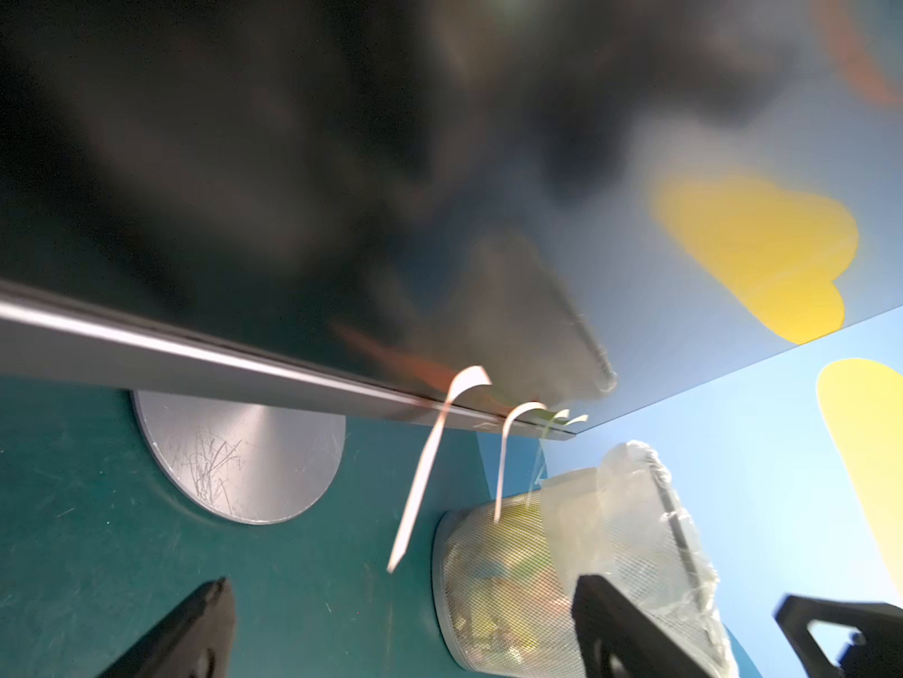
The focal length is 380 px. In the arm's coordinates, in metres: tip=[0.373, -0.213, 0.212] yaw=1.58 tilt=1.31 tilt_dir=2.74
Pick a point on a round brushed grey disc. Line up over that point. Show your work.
Round brushed grey disc: pixel (253, 460)
Where the gripper would land: (70, 612)
Offset right in the picture ≈ 0.072 m
Offset up in the picture ≈ 0.094 m
Picture right, in the arm's axes = (cos(yaw), sin(yaw)) = (cos(1.58), sin(1.58)) = (-0.009, 1.000)
Picture up, in the arm's axes = (-sin(yaw), cos(yaw)) = (-1.000, -0.009)
Move = offset right · picture right + offset up · picture up = 0.072 · (-0.009, 1.000) + 0.094 · (-1.000, -0.009) = (-0.095, 0.071) m
Goal = tip + move = (0.373, -0.213) + (-0.095, 0.071) = (0.278, -0.142) m
Length of the move = √((-0.095)² + 0.071²) = 0.119 m
Lined up already (within 0.02 m)? 0.119 ≥ 0.02, so no
